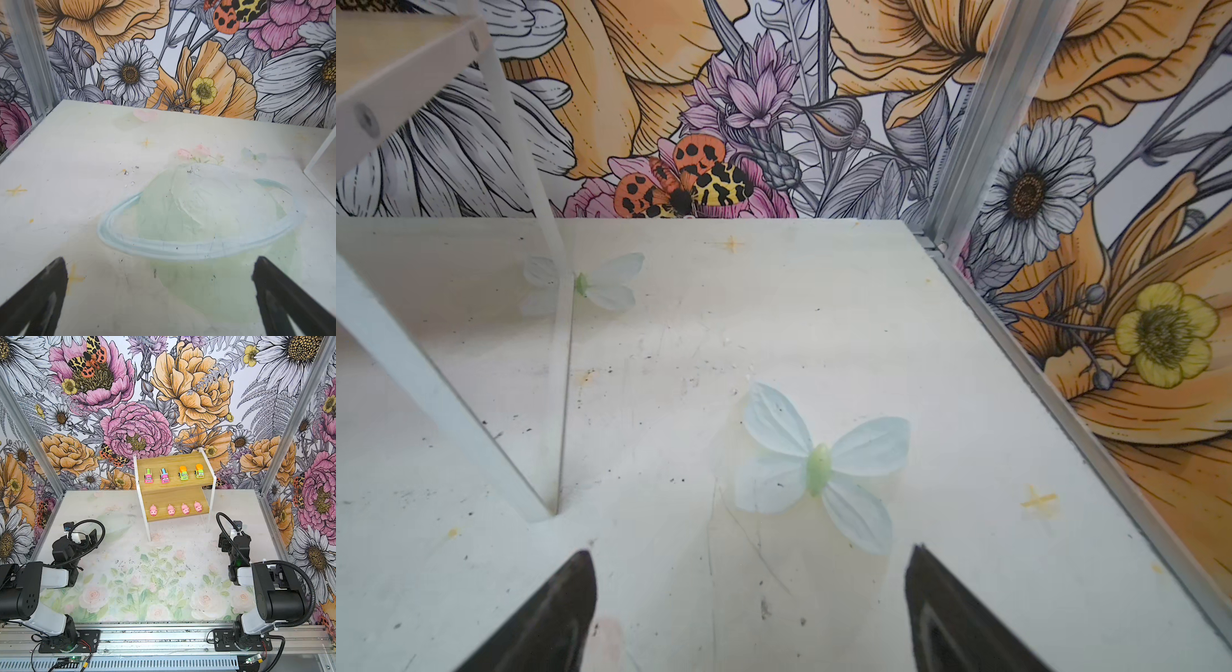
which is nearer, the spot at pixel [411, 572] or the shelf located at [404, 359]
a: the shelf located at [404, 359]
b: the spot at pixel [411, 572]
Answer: a: the shelf located at [404, 359]
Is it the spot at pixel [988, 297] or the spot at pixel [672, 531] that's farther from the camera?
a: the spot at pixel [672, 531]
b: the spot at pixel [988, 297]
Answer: b: the spot at pixel [988, 297]
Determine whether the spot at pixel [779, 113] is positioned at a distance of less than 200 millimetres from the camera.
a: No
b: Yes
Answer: a: No
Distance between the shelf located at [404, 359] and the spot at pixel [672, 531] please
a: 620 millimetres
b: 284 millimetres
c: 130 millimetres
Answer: c: 130 millimetres
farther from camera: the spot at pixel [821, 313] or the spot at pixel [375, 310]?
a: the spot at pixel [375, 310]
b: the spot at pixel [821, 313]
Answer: b: the spot at pixel [821, 313]
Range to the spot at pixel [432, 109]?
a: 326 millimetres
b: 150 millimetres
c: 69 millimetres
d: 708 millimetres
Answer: a: 326 millimetres
